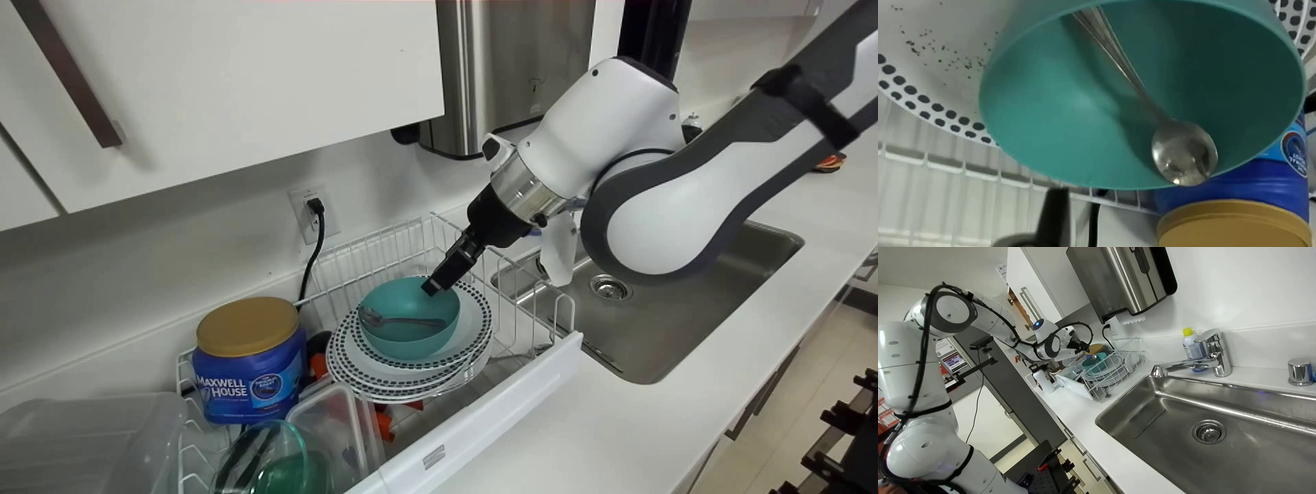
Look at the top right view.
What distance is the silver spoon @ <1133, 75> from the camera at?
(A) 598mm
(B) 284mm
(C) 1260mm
B
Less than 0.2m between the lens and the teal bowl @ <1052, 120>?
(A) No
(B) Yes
A
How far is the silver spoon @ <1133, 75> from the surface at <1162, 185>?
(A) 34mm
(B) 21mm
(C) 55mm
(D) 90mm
D
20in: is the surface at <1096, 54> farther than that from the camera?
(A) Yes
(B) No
B
